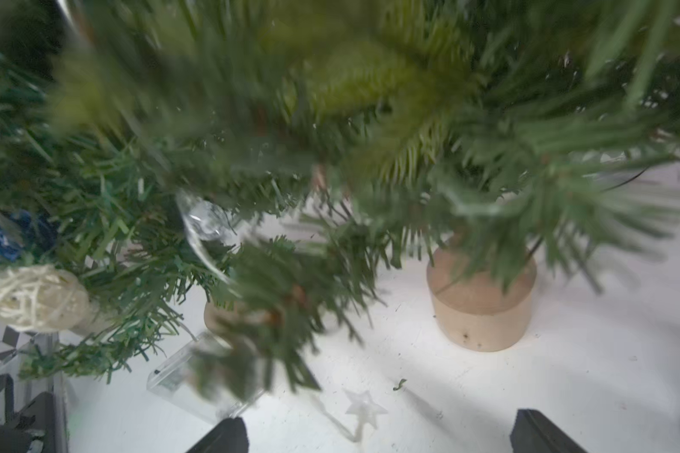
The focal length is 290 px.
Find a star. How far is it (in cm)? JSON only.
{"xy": [363, 407], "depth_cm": 22.5}
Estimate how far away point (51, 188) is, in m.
0.126
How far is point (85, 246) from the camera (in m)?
0.130
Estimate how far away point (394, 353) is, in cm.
24.7
